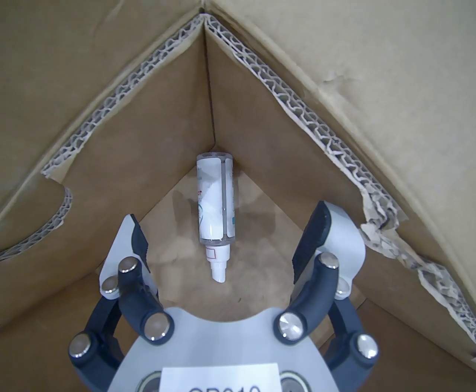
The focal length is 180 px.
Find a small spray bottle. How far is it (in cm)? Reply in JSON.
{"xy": [215, 201], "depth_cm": 17.6}
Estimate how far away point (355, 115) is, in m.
0.065
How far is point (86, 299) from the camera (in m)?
0.184
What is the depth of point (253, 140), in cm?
13.0
